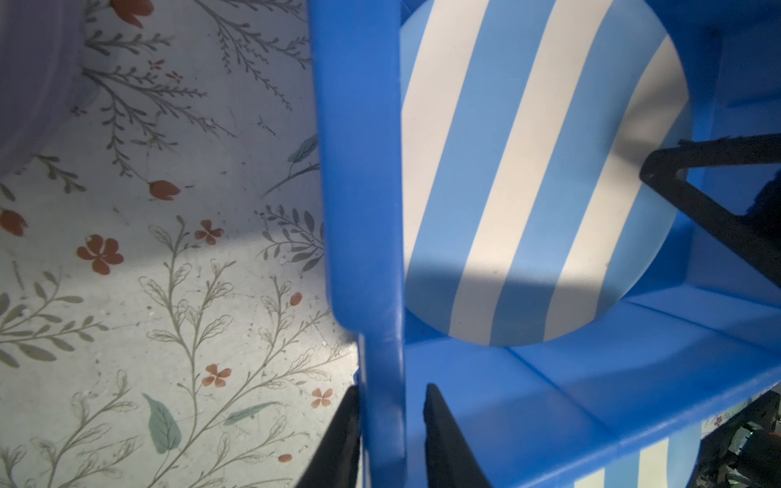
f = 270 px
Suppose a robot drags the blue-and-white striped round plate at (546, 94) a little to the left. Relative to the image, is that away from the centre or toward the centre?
toward the centre
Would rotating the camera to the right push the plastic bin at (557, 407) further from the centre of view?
no
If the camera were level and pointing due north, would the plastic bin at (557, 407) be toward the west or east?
east
